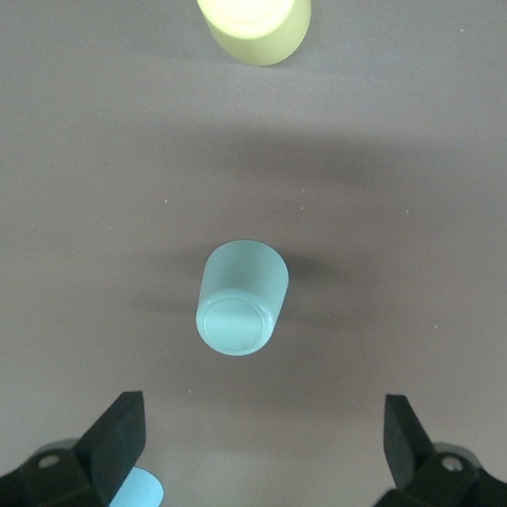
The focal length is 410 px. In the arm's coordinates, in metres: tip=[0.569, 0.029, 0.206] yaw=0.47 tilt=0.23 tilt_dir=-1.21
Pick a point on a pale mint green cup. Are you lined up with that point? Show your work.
Pale mint green cup: at (244, 284)
Spot straight below the gripper: (286, 243)
Offset right in the picture ≈ -0.028 m
Offset up in the picture ≈ -0.008 m
Picture right, in the arm's axes = (cos(yaw), sin(yaw)) = (cos(0.47), sin(0.47)) = (0.892, 0.453)
Picture up, in the arm's axes = (-sin(yaw), cos(yaw)) = (-0.453, 0.892)
Move = offset right × picture right + offset up × picture up = -0.028 × (0.892, 0.453) + (-0.008) × (-0.453, 0.892) = (-0.021, -0.020) m
Target = tip + move = (0.569, 0.029) + (-0.021, -0.020) = (0.548, 0.009) m
Distance to move = √((-0.021)² + (-0.020)²) = 0.029 m
Lined up (within 0.02 m)? 0.029 ≥ 0.02, so no
